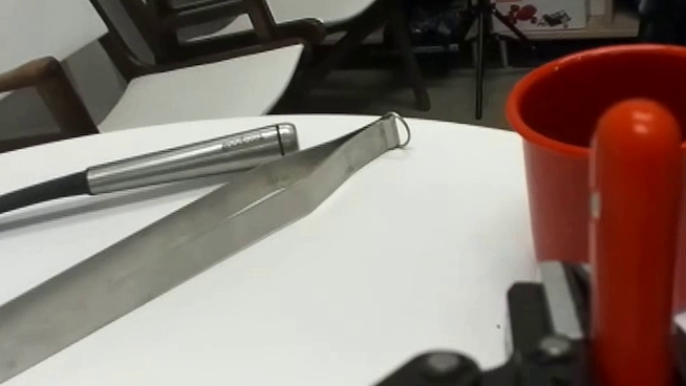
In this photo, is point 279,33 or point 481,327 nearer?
point 481,327

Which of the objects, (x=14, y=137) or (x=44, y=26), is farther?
(x=44, y=26)

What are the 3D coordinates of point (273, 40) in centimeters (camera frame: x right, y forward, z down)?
(-14.3, 166.1, -32.1)

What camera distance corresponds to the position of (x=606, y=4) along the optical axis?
2.234 meters

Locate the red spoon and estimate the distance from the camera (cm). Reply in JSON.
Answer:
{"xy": [638, 204], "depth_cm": 10.6}

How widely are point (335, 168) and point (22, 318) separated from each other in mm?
172

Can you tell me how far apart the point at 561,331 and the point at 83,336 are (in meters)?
0.293

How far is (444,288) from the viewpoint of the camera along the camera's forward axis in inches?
13.22

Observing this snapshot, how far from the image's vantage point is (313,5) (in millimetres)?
1924

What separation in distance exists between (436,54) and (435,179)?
2.156m

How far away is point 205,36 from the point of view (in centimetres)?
173.6

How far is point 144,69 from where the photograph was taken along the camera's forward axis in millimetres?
1812

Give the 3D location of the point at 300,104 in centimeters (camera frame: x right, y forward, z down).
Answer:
(-8.1, 155.1, -17.5)

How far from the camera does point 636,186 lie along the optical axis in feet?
0.347

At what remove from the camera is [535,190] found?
0.289m

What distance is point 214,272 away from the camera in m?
0.394

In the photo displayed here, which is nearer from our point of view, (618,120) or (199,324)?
(618,120)

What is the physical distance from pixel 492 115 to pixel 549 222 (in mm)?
1943
